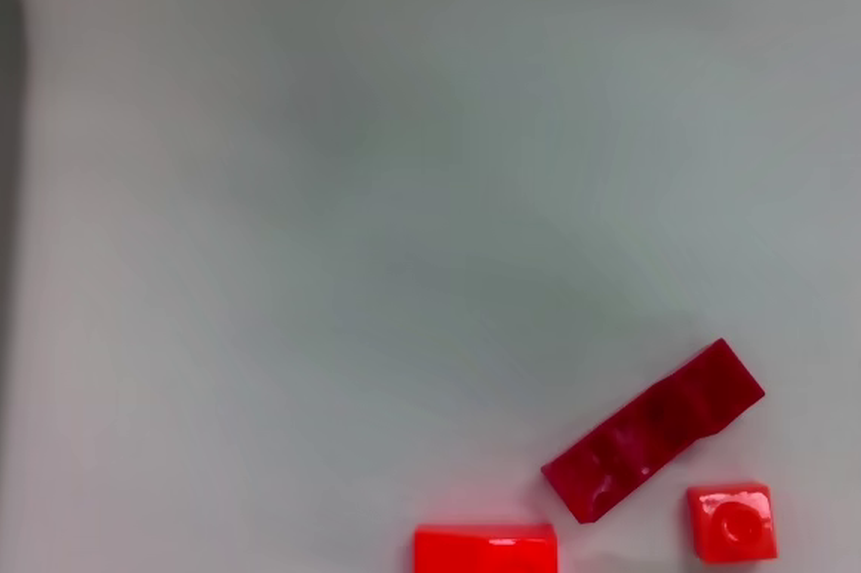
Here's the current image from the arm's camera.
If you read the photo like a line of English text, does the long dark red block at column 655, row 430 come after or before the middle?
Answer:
after
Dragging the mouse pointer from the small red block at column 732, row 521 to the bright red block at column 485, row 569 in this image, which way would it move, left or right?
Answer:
left
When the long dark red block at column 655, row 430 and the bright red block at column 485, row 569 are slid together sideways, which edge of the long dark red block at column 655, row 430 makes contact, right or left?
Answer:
left
